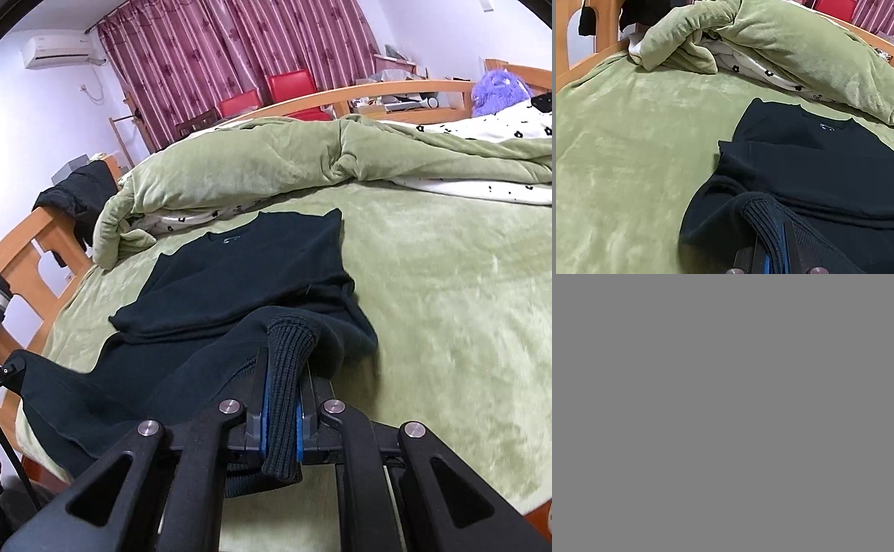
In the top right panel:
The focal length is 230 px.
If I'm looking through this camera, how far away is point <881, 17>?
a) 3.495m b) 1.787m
b
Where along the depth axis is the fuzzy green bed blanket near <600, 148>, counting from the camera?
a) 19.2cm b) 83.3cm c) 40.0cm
c
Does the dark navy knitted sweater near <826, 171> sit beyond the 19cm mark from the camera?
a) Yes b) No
a
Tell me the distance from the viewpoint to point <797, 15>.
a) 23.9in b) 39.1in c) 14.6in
a
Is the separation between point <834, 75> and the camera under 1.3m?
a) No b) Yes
b
